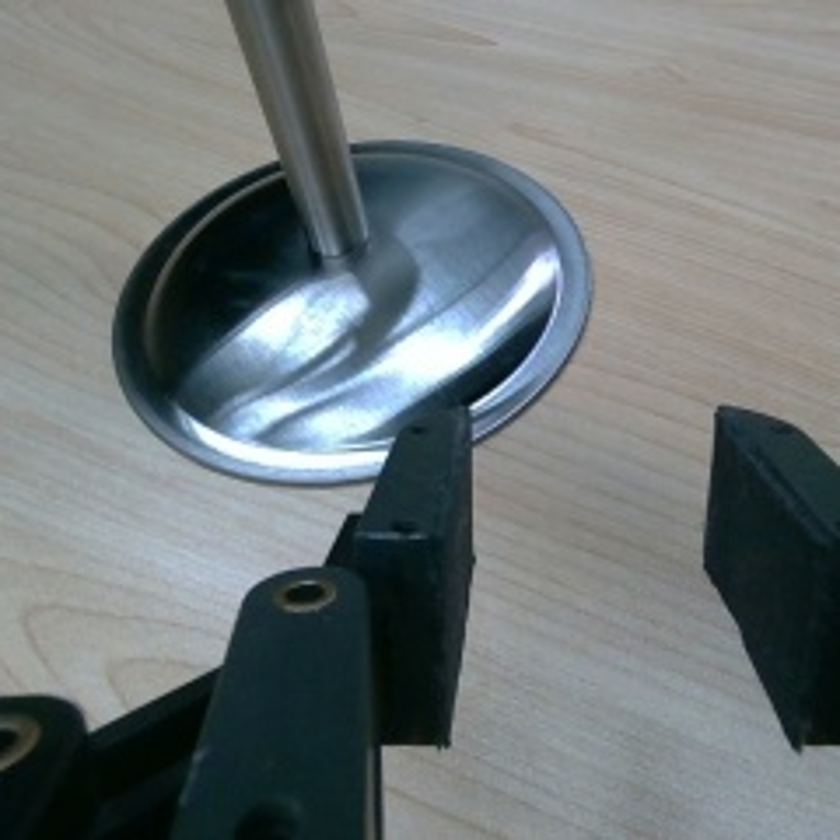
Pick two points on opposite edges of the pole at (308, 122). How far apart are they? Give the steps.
Actual size ≈ 1.9 cm
Endpoints: (270, 135), (340, 112)
Size in pixels = √((340 − 270)² + (135 − 112)²) = 74 px
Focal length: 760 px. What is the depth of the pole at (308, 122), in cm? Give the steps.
Depth = focal length × actual size ÷ size in pixels = 760 × 1.9 ÷ 74 = 19.5 cm
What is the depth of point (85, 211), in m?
0.269
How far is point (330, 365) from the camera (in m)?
0.214
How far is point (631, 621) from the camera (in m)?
0.174
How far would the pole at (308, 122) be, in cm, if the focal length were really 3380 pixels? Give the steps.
Depth = focal length × actual size ÷ size in pixels = 3380 × 1.9 ÷ 74 = 86.8 cm
